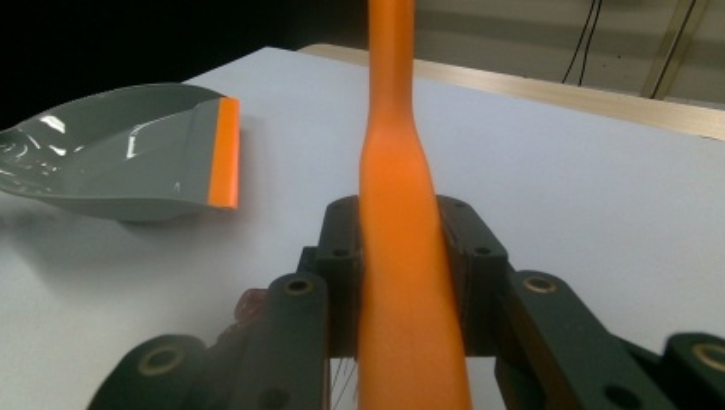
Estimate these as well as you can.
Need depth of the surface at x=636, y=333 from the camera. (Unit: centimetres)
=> 17.0 cm.
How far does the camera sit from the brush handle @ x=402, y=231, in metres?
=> 0.094 m.
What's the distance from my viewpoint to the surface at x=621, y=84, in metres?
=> 1.208 m.
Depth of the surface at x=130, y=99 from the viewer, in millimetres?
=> 329 mm.
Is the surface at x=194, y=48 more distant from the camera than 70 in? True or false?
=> False.
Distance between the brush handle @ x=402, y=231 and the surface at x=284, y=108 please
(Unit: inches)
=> 13.3 in.
